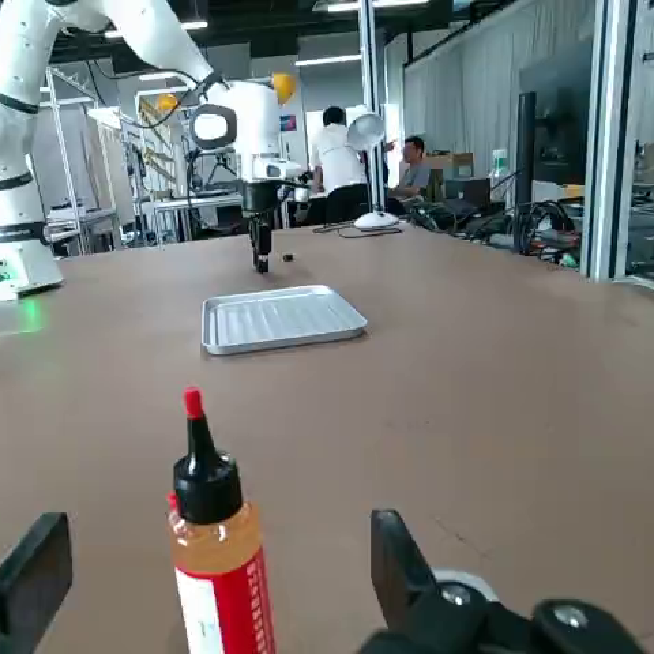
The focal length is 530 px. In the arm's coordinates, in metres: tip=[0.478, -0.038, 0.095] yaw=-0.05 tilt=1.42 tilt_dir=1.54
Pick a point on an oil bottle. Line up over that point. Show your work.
Oil bottle: pixel (215, 547)
Spot straight below the gripper: below the picture
Offset right in the picture ≈ -0.007 m
Offset up in the picture ≈ 0.014 m
Picture right, in the arm's axes = (cos(yaw), sin(yaw)) = (cos(-0.05), sin(-0.05)) = (0.999, -0.050)
Picture up, in the arm's axes = (-sin(yaw), cos(yaw)) = (0.050, 0.999)
Move = offset right · picture right + offset up · picture up = -0.007 · (0.999, -0.050) + 0.014 · (0.050, 0.999) = (-0.006, 0.014) m
New position = tip + move = (0.478, -0.038) + (-0.006, 0.014) = (0.472, -0.024) m
Length of the move = √((-0.006)² + 0.014²) = 0.015 m
Already lined up (within 0.02 m)? 0.015 < 0.02, so yes
